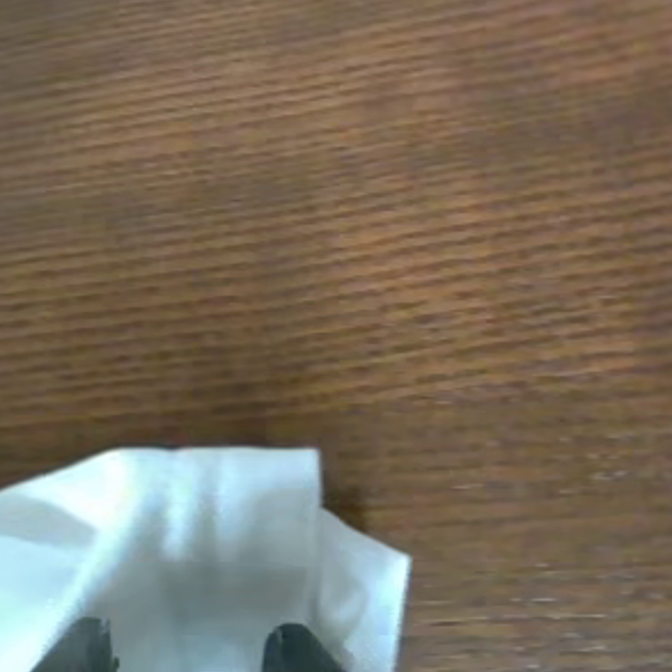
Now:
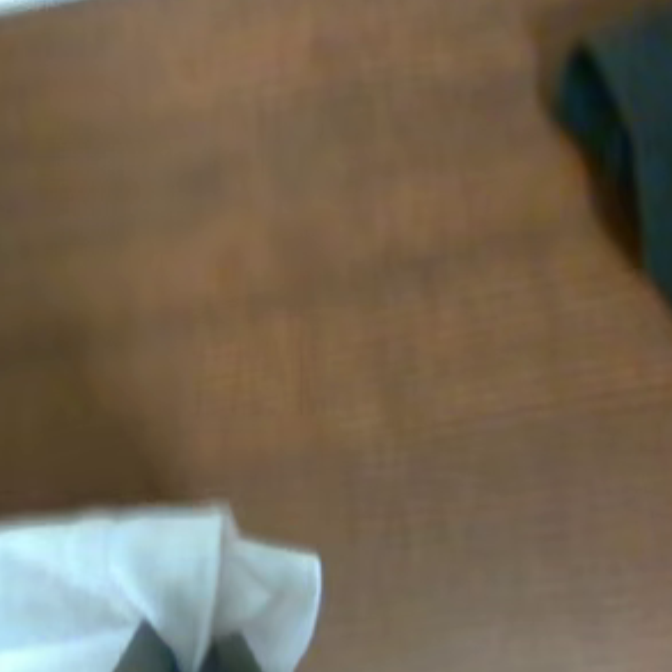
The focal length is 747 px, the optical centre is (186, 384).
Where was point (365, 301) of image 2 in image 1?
[616, 189]
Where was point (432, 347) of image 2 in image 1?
out of view
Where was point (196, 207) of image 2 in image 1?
[338, 39]
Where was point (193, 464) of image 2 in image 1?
[316, 435]
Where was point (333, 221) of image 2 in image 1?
[563, 64]
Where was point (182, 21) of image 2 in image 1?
out of view
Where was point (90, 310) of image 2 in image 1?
[162, 185]
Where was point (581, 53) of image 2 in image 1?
out of view
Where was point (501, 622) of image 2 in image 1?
out of view
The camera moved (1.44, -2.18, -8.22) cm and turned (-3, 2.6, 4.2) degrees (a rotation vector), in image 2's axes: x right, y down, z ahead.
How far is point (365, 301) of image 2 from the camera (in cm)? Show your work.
Match in image 1: (616, 189)
Lens distortion: small
Corrected for the turn = (616, 189) rotated by (3, -2.6, -4.2) degrees = (562, 122)
Parallax in x = 562 - 365 = 197 px
Pixels from centre = 562 - 186 = 376 px
Depth = (focal length × move right - pixels from centre × move ahead) / parallax = (747 × 1.44 - 376 × (-8.22)) / 197 = (1075.68 - (-3090.72)) / 197 = 4166.4 / 197 = 21.1 cm
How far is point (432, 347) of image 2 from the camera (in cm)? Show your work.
Match in image 1: out of view, so can't triangulate
Estimated depth ≈ 20.6 cm
